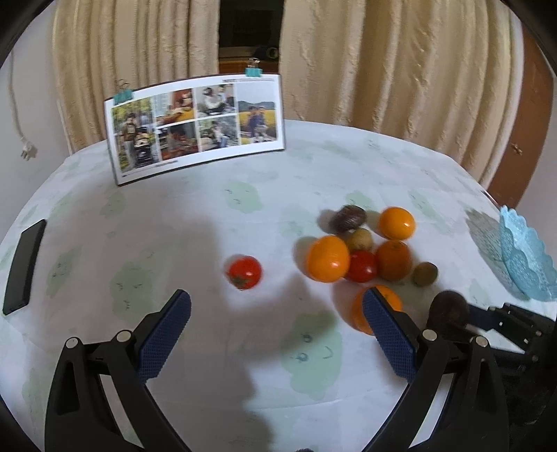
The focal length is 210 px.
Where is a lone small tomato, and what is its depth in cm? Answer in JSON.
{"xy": [244, 272], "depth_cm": 15.6}
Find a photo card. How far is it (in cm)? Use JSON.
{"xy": [195, 127], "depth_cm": 28.4}
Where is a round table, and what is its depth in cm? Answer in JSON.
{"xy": [139, 209], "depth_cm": 23.0}
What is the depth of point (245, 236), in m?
0.210
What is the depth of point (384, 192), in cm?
29.1
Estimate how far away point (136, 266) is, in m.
0.170
